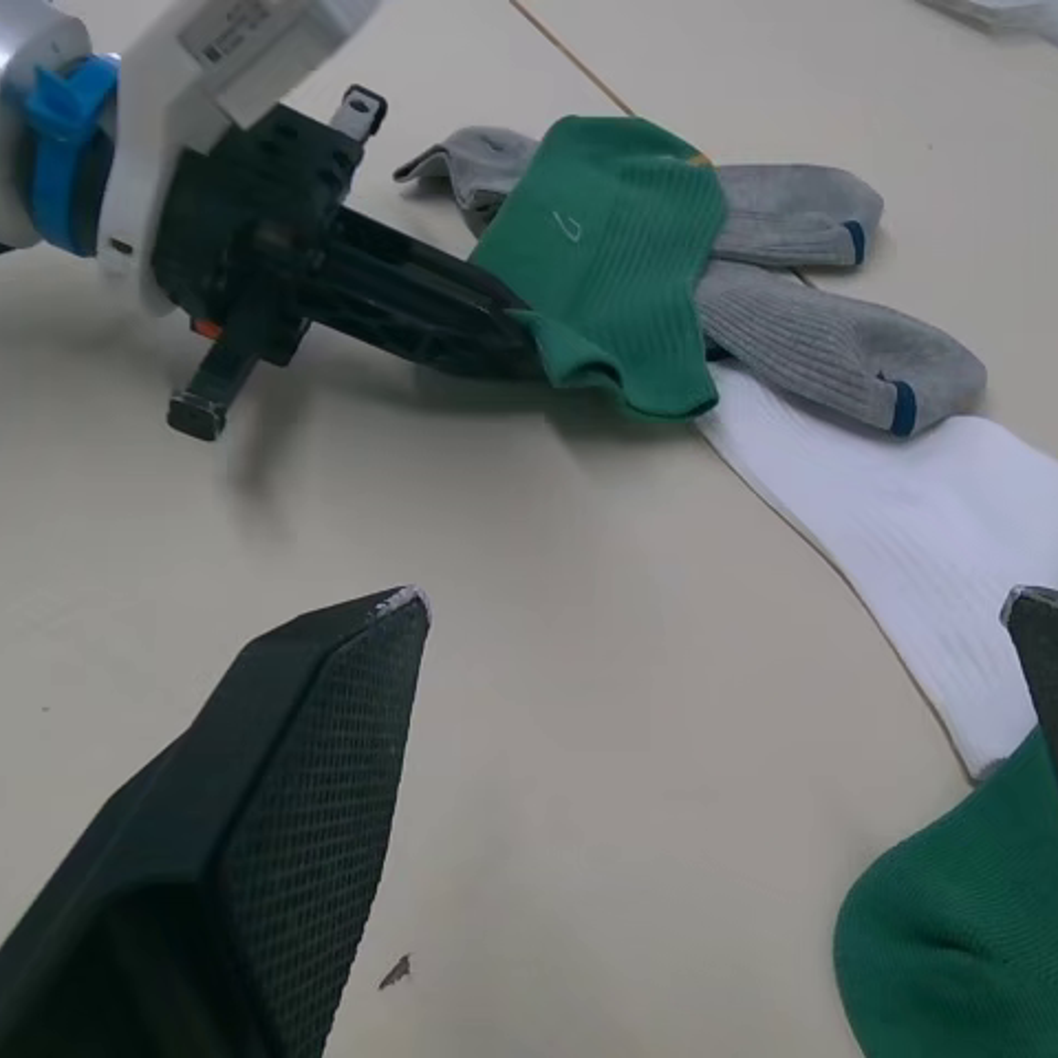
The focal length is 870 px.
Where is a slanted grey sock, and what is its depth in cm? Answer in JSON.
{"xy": [849, 353], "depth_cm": 28.9}
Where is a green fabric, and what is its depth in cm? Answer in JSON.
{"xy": [609, 225], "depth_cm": 30.7}
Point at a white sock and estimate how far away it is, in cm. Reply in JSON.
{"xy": [942, 519], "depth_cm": 26.2}
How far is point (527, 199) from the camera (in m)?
0.30
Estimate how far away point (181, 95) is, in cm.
19.3
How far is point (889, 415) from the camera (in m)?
0.28
